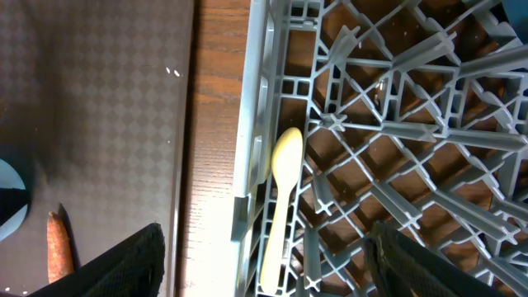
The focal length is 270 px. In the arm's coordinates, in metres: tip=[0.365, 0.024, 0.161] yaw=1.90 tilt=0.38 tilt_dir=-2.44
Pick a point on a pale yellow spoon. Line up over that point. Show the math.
Pale yellow spoon: pixel (286, 157)
Spot straight below the gripper: (284, 177)
Error right in the picture ≈ 0.001 m
Error up in the picture ≈ 0.016 m
Picture right, in the arm's axes = (cos(yaw), sin(yaw)) = (cos(1.90), sin(1.90)) = (-0.323, 0.946)
Picture up, in the arm's axes = (-sin(yaw), cos(yaw)) = (-0.946, -0.323)
Move = error right × picture right + error up × picture up = 0.001 × (-0.323, 0.946) + 0.016 × (-0.946, -0.323) = (-0.015, -0.004) m
Target = tip + move = (0.365, 0.024) + (-0.015, -0.004) = (0.350, 0.020) m
Length of the move = √((-0.015)² + (-0.004)²) = 0.016 m
Lined up to begin with (within 0.02 m)? 0.016 < 0.02, so yes
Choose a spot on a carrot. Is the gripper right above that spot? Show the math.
Carrot: pixel (59, 252)
Spot straight below the gripper: (284, 177)
Error right in the picture ≈ -0.250 m
Error up in the picture ≈ -0.101 m
Picture right, in the arm's axes = (cos(yaw), sin(yaw)) = (cos(1.90), sin(1.90)) = (-0.323, 0.946)
Picture up, in the arm's axes = (-sin(yaw), cos(yaw)) = (-0.946, -0.323)
Move = error right × picture right + error up × picture up = -0.250 × (-0.323, 0.946) + (-0.101) × (-0.946, -0.323) = (0.176, -0.204) m
Target = tip + move = (0.365, 0.024) + (0.176, -0.204) = (0.541, -0.180) m
Length of the move = √(0.176² + (-0.204)²) = 0.269 m
Lined up (within 0.02 m)? 0.269 ≥ 0.02, so no
